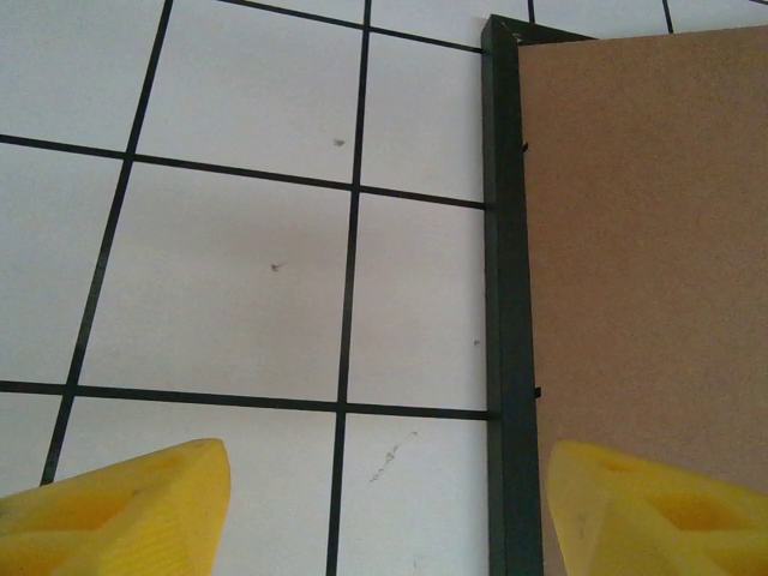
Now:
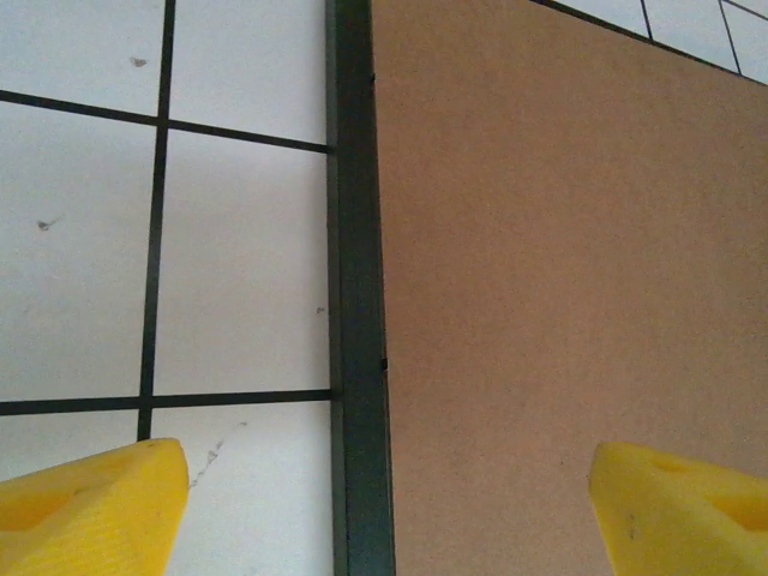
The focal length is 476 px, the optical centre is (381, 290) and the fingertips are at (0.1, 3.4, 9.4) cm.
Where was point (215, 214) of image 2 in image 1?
[395, 260]
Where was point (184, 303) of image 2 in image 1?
[371, 331]
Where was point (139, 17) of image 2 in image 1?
[340, 108]
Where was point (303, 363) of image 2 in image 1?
[463, 386]
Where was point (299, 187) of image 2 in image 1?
[462, 238]
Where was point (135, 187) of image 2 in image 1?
[336, 239]
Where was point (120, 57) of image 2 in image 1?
[326, 139]
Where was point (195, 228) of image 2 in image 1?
[379, 271]
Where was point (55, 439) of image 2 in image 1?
[275, 429]
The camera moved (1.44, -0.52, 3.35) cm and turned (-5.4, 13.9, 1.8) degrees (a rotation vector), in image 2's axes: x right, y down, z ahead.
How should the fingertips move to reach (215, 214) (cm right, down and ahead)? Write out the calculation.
In image 1: (395, 260)
Lens distortion: small
Corrected for the turn = (395, 260) rotated by (5.4, -13.9, -1.8) degrees = (276, 215)
Parallax in x = 276 - 215 = 61 px
Pixels from centre = 276 - 381 = -105 px
Depth = (focal length · move right - pixels from centre · move ahead) / parallax = (476 · 1.44 - (-105) · 3.35) / 61 = (685.44 - (-351.75)) / 61 = 1037.19 / 61 = 17.0 cm
Right of the camera = (x - centre x) · depth / focal length = (215 - 381) · 17.0 / 476 = -5.9 cm
Down from the camera = (y - centre y) · depth / focal length = (214 - 290) · 17.0 / 476 = -2.7 cm
From the fingertips = (right, down, depth) - fingertips = (-5.9, -2.7, 17.0) - (0.1, 3.4, 9.4) = (-6.0, -6.1, 7.6) cm
Between the fingers? no
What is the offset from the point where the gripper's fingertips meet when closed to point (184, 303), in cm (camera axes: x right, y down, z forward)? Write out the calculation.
In image 1: (371, 331)
Lens distortion: small
Corrected for the turn = (371, 331) rotated by (5.4, -13.9, -1.8) degrees = (253, 289)
Parallax in x = 253 - 184 = 69 px
Pixels from centre = 253 - 381 = -128 px
Depth = (focal length · move right - pixels from centre · move ahead) / parallax = (476 · 1.44 - (-128) · 3.35) / 69 = (685.44 - (-428.8)) / 69 = 1114.24 / 69 = 16.1 cm
Right of the camera = (x - centre x) · depth / focal length = (184 - 381) · 16.1 / 476 = -6.7 cm
Down from the camera = (y - centre y) · depth / focal length = (303 - 290) · 16.1 / 476 = 0.4 cm
From the fingertips = (right, down, depth) - fingertips = (-6.7, 0.4, 16.1) - (0.1, 3.4, 9.4) = (-6.8, -3.0, 6.7) cm
Between the fingers? no
